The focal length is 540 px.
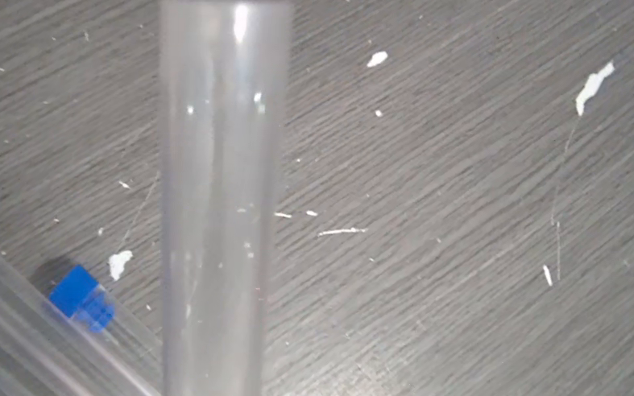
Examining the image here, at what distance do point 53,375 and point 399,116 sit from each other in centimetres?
17.2

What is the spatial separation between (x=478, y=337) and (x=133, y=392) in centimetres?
14.5

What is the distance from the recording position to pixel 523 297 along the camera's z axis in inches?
10.18

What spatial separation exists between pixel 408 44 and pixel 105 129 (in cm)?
14.0

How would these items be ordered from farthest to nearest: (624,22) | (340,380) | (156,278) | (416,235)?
1. (624,22)
2. (416,235)
3. (340,380)
4. (156,278)

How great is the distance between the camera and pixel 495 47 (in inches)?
11.00

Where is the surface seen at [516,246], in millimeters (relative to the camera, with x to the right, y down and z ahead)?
(82, 21, 262)

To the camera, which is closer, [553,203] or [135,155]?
[135,155]

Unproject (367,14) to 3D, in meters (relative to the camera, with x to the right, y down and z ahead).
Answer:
(0.019, -0.075, 0.252)

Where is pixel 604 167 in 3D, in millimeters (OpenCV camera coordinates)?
(129, -12, 293)

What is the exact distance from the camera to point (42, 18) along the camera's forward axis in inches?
7.38

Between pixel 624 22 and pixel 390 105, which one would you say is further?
pixel 624 22

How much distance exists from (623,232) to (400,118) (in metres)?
0.120

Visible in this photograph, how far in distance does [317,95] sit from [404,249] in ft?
0.229

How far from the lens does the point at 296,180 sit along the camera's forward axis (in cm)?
22.1

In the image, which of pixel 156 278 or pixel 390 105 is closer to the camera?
pixel 156 278

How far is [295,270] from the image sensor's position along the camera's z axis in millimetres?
214

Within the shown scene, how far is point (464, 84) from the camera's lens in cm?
26.7

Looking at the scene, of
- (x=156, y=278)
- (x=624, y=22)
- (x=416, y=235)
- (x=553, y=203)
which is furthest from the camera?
(x=624, y=22)

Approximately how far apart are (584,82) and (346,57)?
0.125 meters

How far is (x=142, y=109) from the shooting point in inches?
7.82

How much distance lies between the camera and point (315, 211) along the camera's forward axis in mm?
223

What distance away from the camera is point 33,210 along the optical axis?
17.3cm
